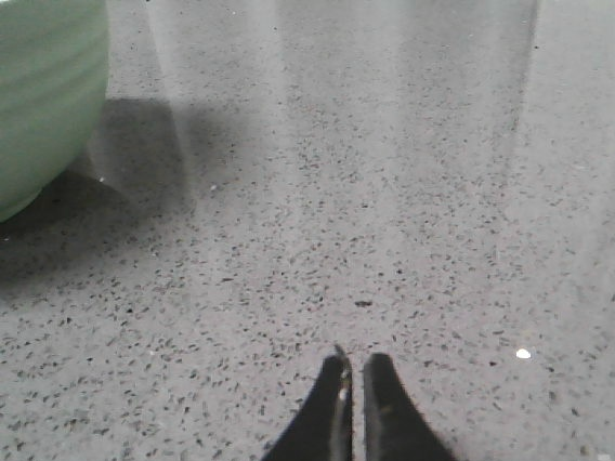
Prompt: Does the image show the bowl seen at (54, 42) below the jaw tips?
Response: No.

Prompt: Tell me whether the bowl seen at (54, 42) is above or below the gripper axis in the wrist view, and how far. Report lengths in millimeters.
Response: 73 millimeters up in the wrist view.

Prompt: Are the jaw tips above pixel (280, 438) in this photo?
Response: Yes.

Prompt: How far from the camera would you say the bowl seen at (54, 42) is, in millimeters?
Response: 190 millimeters from the camera.

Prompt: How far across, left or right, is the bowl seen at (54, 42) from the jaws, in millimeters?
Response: 104 millimeters to the left, more or less.

